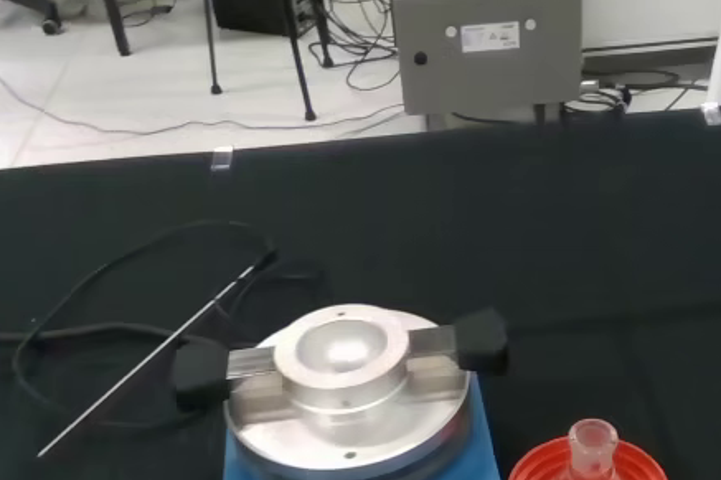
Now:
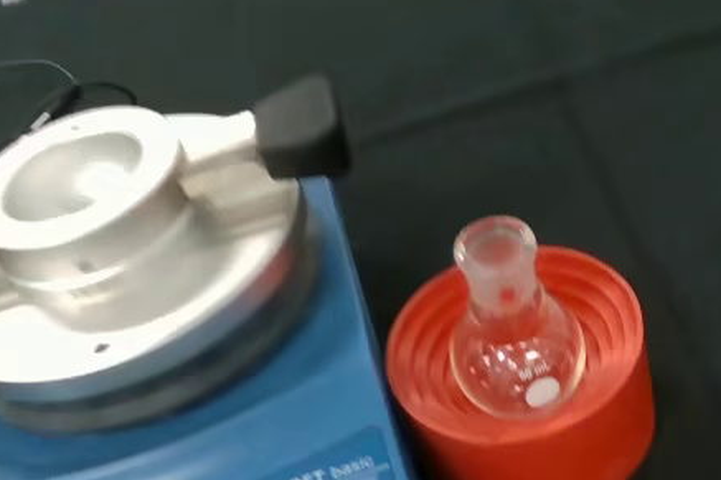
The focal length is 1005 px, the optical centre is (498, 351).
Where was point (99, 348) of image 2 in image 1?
[348, 455]
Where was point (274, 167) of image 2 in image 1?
[462, 363]
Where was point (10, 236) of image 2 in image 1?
[304, 377]
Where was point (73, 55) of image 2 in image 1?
[270, 224]
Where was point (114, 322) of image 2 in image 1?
[353, 440]
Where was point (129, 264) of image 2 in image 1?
[370, 407]
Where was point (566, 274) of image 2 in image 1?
[627, 459]
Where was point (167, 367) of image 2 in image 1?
[383, 473]
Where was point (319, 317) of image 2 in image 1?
[467, 458]
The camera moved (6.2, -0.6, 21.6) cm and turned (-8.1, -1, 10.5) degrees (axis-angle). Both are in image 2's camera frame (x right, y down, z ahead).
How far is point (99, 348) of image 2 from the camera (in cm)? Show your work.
Same point in image 1: (348, 455)
Lens distortion: small
Corrected for the turn = (348, 455) rotated by (8.1, 1, -10.5) degrees = (375, 337)
Shift in x = 375 - 99 = 276 px
Pixels from centre = 375 - 498 = -123 px
Depth = (focal length * move right - pixels from centre * move ahead) / shift = (1005 * 6.2 - (-123) * 21.6) / 276 = (6231 - (-2656.8)) / 276 = 8887.8 / 276 = 32.2 cm
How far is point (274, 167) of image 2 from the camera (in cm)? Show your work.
Same point in image 1: (462, 363)
Lens distortion: small
Corrected for the turn = (462, 363) rotated by (8.1, 1, -10.5) degrees = (469, 226)
Shift in x = 469 - 274 = 195 px
Pixels from centre = 469 - 498 = -29 px
Depth = (focal length * move right - pixels from centre * move ahead) / shift = (1005 * 6.2 - (-29) * 21.6) / 195 = (6231 - (-626.4)) / 195 = 6857.4 / 195 = 35.2 cm
